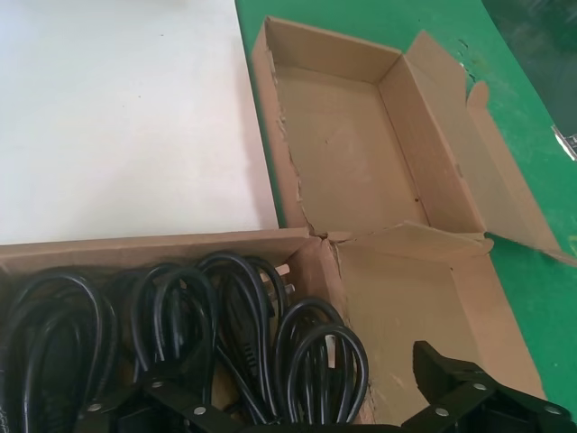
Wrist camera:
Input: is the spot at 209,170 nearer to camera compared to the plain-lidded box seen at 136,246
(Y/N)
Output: N
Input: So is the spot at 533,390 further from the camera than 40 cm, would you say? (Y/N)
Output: N
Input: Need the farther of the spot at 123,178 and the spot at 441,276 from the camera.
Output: spot at 441,276
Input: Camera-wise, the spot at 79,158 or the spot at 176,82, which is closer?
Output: spot at 79,158
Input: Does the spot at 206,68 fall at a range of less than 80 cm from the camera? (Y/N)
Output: Y
